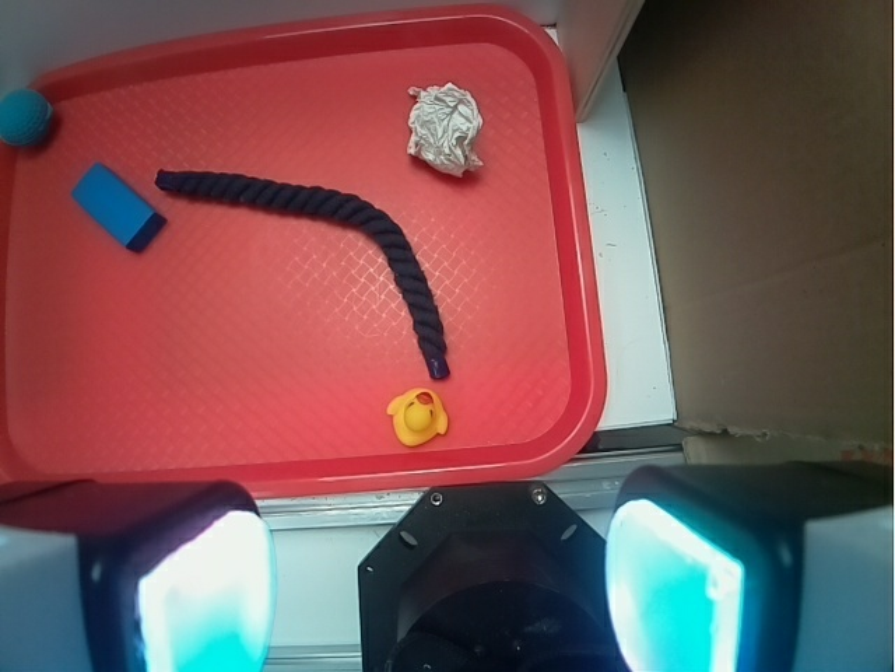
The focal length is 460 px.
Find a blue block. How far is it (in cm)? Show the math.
Pixel: (109, 202)
Edge pixels: (102, 225), (133, 190)
Span in the image = √((133 − 102)² + (225 − 190)²) = 47 px
Real span ≈ 3.2 cm
Depth = focal length × real span / span in the image = 460 × 3.2 / 47 = 31.3 cm
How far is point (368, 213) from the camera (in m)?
0.292
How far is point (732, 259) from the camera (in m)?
0.215
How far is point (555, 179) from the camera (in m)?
0.294
